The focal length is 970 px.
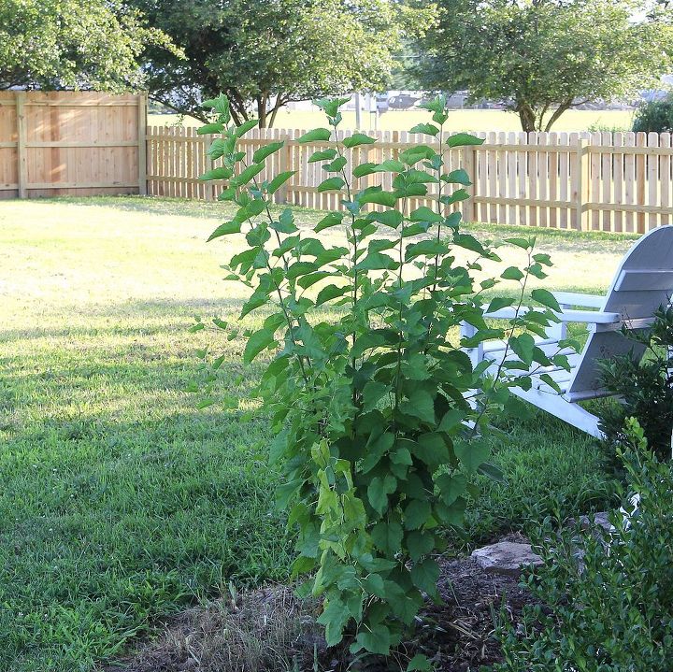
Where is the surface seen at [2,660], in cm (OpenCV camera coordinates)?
(-100, 97, 291)

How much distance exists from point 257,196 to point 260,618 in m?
1.31

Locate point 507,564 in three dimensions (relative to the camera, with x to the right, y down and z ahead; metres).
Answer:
(0.57, 0.76, 3.23)

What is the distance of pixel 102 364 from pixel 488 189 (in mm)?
10058

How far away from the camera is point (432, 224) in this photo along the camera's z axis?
2.57 metres

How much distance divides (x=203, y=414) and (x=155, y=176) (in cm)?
1671

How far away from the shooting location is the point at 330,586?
241 centimetres

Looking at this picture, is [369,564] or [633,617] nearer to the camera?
[633,617]

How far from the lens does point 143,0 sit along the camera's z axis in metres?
21.7

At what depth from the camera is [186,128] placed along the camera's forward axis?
20375mm

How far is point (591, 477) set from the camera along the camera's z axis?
4152 mm

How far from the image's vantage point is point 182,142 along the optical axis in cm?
2061

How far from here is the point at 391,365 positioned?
289 centimetres

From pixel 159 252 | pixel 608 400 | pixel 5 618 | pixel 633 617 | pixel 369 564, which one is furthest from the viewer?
pixel 159 252

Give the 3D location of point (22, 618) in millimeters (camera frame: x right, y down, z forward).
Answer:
(-1013, 912, 3129)

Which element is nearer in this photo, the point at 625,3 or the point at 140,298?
the point at 140,298

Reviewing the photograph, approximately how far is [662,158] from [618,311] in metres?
9.49

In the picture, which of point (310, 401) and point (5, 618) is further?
point (5, 618)

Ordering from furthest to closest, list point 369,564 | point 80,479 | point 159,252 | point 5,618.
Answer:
point 159,252 > point 80,479 > point 5,618 > point 369,564

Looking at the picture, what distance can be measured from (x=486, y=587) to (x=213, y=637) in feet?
2.92

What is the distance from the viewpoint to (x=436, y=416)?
2639 millimetres

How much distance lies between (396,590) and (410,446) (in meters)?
0.37

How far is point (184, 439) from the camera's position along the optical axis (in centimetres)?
489
